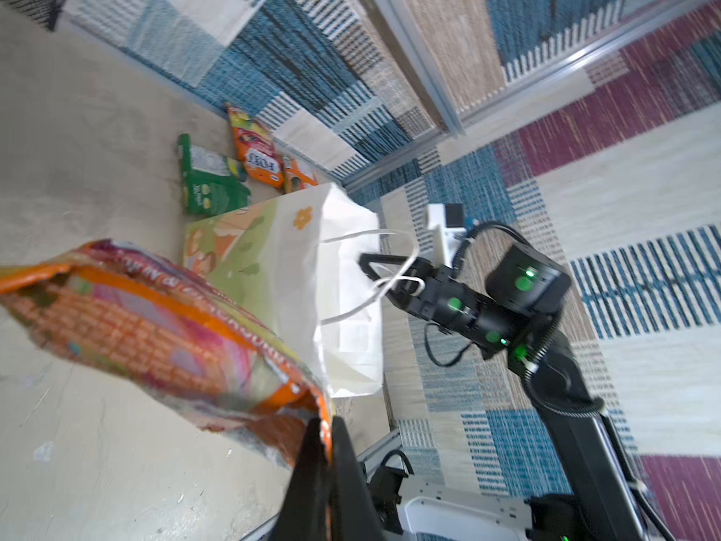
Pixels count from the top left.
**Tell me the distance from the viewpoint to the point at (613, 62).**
71.9 cm

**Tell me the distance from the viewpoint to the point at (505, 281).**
37.6 cm

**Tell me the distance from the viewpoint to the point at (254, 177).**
62.7 cm

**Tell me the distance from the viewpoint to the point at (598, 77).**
73.2 cm

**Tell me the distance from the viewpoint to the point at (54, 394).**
29.3 cm

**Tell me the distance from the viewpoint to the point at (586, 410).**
36.3 cm

